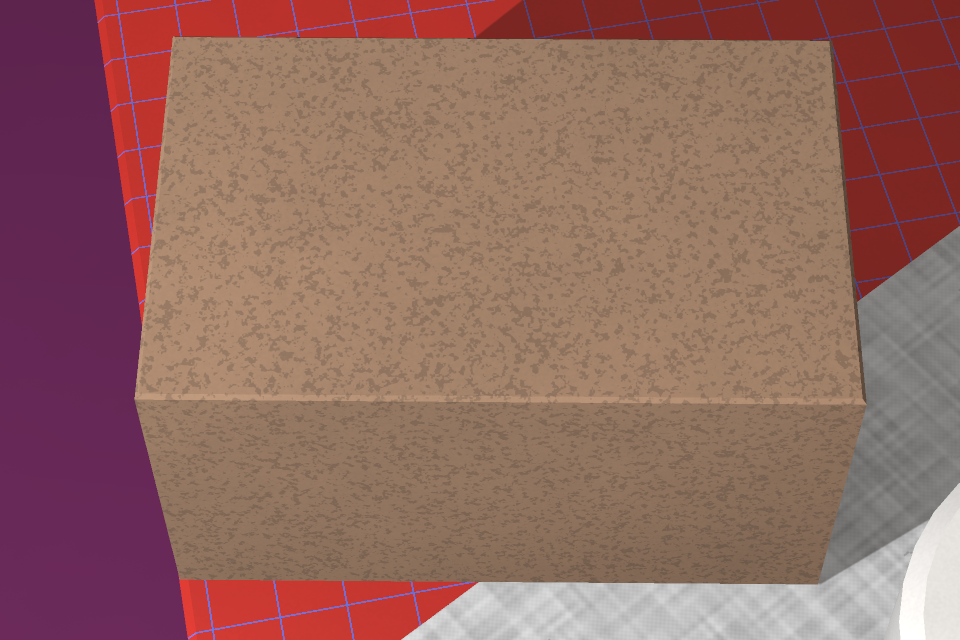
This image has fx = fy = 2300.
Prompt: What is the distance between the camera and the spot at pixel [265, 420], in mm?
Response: Approx. 425 mm

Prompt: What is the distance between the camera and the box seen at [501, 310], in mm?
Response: Approx. 428 mm

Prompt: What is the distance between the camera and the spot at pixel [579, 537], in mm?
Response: Approx. 463 mm

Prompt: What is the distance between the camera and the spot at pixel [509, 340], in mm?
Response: Approx. 424 mm

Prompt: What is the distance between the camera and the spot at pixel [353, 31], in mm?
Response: Approx. 562 mm

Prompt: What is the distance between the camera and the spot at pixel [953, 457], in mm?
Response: Approx. 497 mm

